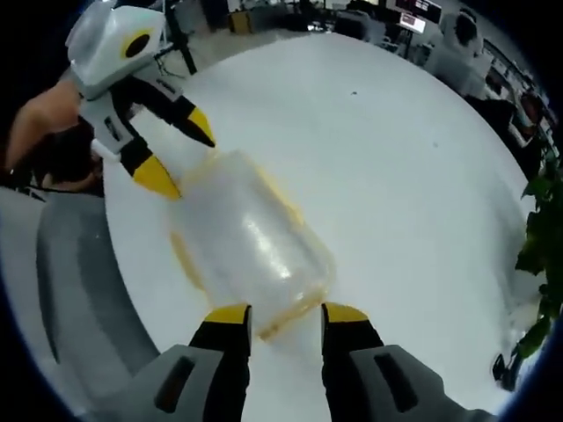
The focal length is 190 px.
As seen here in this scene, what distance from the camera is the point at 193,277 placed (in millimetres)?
214

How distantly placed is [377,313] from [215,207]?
256 mm

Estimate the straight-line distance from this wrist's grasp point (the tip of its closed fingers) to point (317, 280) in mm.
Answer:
85

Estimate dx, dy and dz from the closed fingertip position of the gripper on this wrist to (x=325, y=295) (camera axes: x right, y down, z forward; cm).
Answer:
(3.7, 3.8, 7.0)

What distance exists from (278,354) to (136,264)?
0.824 feet

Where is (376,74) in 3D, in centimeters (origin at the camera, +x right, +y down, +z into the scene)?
(27.3, -42.2, 38.4)

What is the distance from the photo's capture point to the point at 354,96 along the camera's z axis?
0.331 metres

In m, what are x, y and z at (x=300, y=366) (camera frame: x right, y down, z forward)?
(0.019, 0.179, 0.167)

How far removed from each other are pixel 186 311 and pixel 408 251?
307 millimetres

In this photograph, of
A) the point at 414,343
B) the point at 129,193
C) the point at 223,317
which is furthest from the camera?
the point at 129,193

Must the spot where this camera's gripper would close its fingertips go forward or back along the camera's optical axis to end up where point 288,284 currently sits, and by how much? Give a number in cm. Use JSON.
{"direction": "forward", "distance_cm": 7.8}

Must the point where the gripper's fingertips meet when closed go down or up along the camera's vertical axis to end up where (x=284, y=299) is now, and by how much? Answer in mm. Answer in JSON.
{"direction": "down", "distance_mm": 41}

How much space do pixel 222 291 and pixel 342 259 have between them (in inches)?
5.98

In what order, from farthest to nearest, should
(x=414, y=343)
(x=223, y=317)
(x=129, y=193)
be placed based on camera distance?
1. (x=129, y=193)
2. (x=414, y=343)
3. (x=223, y=317)

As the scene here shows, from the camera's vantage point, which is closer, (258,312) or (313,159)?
(258,312)

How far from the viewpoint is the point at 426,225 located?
0.218 meters

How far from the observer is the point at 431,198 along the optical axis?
23.2 centimetres

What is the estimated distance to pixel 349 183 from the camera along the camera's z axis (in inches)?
9.82

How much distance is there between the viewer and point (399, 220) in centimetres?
22.4

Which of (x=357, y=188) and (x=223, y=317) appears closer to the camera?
(x=223, y=317)

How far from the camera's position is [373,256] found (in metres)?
0.210

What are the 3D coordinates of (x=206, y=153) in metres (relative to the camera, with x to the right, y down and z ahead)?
(-0.134, -0.107, 0.288)

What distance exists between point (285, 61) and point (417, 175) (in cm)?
48.3

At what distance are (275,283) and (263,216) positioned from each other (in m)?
0.086

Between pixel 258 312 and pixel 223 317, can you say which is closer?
pixel 223 317

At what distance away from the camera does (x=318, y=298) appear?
0.648ft

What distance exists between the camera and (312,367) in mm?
165
